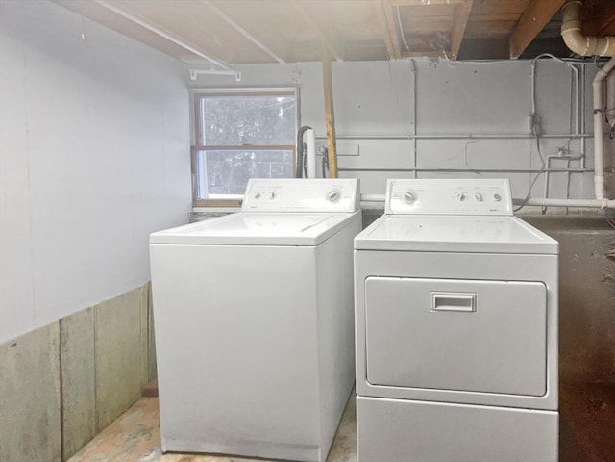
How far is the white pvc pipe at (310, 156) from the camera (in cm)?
322.3
